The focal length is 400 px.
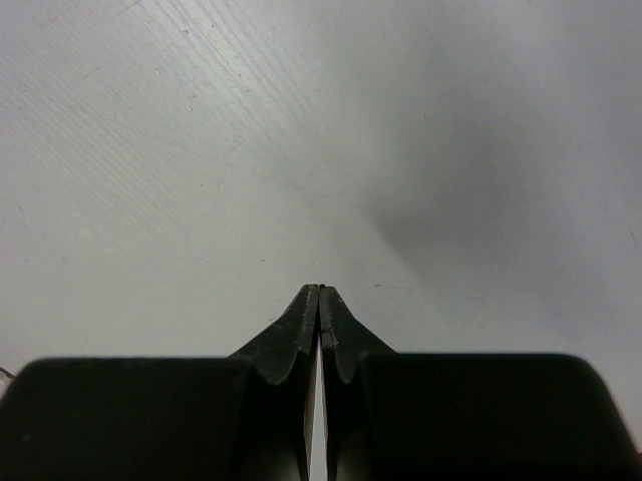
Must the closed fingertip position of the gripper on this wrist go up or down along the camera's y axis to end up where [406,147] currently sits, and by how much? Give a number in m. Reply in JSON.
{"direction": "up", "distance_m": 0.060}

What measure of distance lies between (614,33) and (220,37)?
145 millimetres

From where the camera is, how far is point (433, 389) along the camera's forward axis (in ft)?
0.103

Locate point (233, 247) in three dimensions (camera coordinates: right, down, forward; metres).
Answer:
(-0.045, 0.004, 0.210)

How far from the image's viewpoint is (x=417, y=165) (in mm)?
173

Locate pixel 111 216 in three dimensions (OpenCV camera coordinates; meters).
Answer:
(-0.110, -0.012, 0.210)

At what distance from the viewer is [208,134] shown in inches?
7.02

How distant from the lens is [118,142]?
186mm

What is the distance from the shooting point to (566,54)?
143 millimetres

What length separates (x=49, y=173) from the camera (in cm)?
20.1

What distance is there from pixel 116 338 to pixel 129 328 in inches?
0.66

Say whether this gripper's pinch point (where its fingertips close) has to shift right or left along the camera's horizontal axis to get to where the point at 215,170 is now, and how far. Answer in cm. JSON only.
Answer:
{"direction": "left", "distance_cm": 4.9}

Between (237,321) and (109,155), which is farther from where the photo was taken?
(237,321)

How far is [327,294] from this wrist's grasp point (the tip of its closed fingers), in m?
0.019

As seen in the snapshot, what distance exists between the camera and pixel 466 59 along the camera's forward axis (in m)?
0.148

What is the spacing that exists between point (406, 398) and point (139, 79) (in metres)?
0.181

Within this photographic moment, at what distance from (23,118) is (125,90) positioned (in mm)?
58

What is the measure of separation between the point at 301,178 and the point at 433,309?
0.102 meters

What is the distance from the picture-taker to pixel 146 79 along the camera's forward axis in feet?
0.553

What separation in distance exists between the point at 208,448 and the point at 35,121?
21.4 centimetres

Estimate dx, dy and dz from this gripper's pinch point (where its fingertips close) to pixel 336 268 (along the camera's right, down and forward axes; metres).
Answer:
(0.010, -0.005, 0.059)

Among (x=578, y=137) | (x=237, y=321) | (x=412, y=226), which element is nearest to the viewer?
(x=578, y=137)

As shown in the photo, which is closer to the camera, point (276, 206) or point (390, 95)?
point (390, 95)

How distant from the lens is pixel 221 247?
21.1cm

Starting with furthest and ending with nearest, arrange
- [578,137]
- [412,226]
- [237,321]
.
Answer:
1. [237,321]
2. [412,226]
3. [578,137]

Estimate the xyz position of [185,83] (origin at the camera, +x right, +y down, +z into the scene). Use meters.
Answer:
(-0.056, -0.066, 0.167)

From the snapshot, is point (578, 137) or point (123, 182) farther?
point (123, 182)
